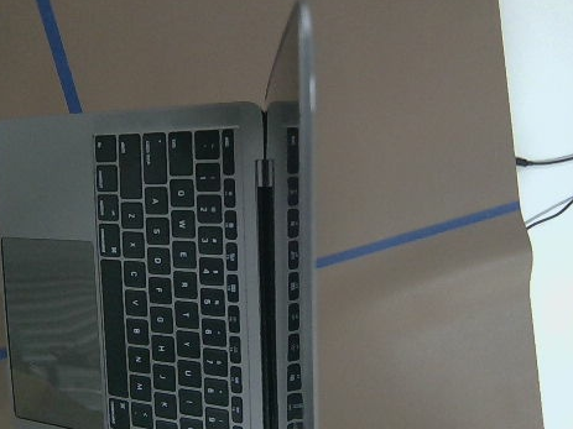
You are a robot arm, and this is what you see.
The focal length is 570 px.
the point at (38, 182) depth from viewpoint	29.4 centimeters
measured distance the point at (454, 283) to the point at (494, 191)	10.3 centimeters
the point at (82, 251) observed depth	28.9 centimeters
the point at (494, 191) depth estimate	59.1 centimeters
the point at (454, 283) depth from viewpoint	59.8 centimeters
